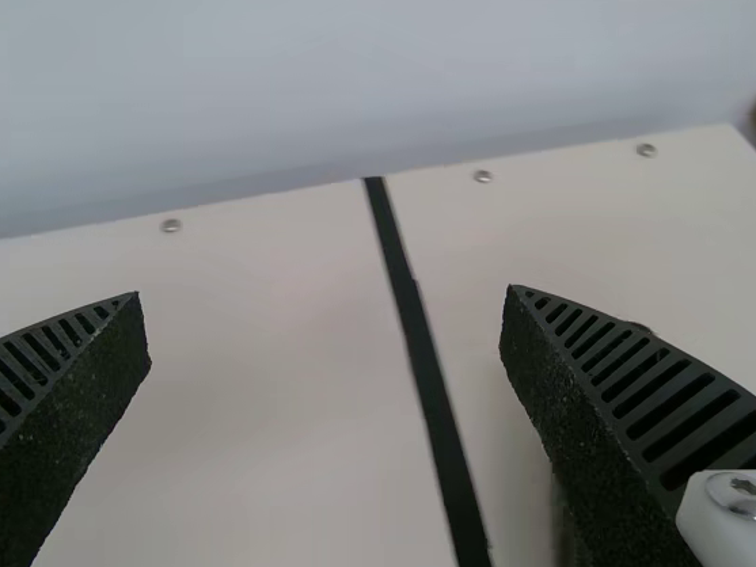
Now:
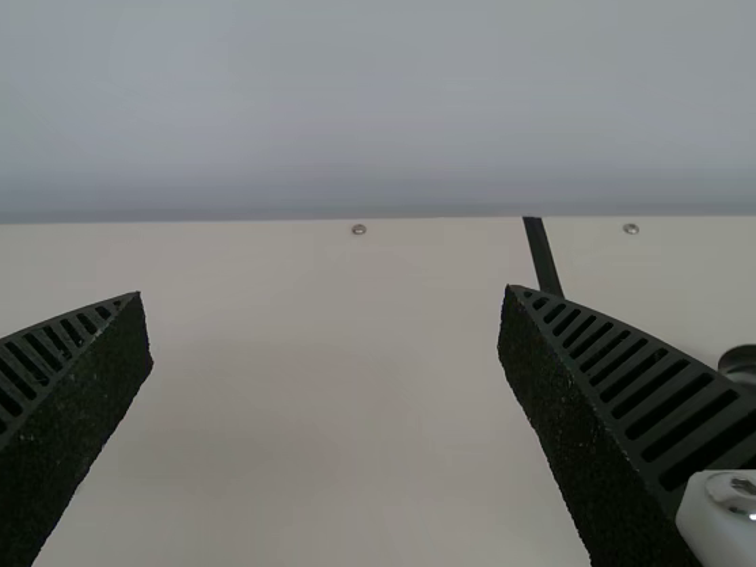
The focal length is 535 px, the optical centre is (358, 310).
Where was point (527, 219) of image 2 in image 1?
[367, 180]
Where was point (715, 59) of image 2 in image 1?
out of view
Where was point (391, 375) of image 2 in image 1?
[224, 416]
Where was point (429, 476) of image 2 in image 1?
[277, 544]
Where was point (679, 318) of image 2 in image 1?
[546, 281]
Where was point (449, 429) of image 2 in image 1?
[297, 475]
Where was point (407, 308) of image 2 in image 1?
[239, 322]
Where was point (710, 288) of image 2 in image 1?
[577, 237]
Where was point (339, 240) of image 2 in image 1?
[154, 243]
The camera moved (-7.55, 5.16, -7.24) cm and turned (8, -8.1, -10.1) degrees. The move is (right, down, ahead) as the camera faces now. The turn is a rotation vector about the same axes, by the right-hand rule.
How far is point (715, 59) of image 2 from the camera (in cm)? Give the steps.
In image 1: out of view, so can't triangulate
Depth ≈ 46.1 cm
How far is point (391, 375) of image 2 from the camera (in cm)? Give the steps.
In image 1: (224, 416)
Lens distortion: small
With the camera's turn undone = (224, 416) rotated by (-8, 8.1, 10.1) degrees = (276, 473)
Parallax in x = 276 - 391 = -115 px
Pixels from centre = 276 - 358 = -82 px
Depth = (focal length × move right - pixels from centre × move ahead) / parallax = (535 × (-7.55) - (-82) × (-7.24)) / (-115) = (-4039.25 - 593.68) / (-115) = -4632.93 / (-115) = 40.3 cm
